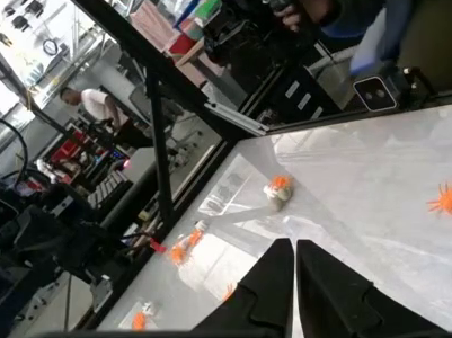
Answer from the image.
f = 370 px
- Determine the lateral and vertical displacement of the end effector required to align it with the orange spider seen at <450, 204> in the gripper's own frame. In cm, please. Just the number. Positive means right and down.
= +13.1, +4.7
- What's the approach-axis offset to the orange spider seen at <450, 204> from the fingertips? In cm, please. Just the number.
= 15.6
